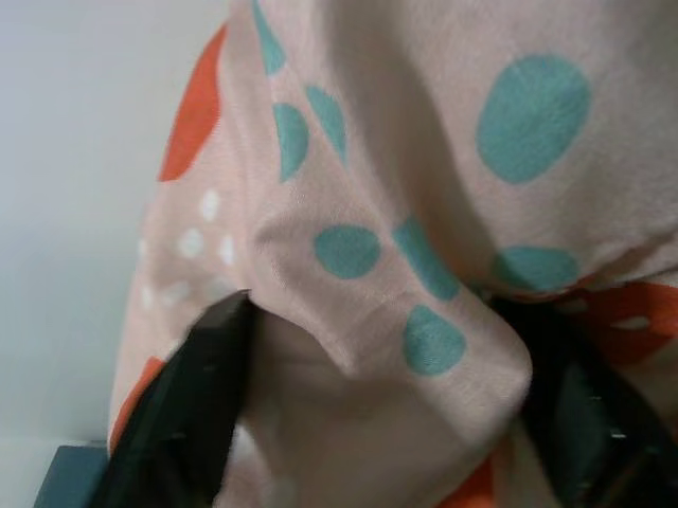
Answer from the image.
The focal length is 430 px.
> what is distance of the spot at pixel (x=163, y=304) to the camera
~12.8 centimetres
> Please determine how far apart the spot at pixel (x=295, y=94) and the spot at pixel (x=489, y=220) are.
~3.7 centimetres
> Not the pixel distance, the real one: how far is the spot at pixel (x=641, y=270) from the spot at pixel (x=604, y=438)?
~2.8 centimetres
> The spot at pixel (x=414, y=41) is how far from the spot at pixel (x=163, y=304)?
~10.4 centimetres
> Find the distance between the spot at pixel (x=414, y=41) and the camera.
~6.0 centimetres
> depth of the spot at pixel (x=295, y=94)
~7.0 centimetres
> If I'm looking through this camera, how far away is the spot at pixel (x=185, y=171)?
~12.7 centimetres
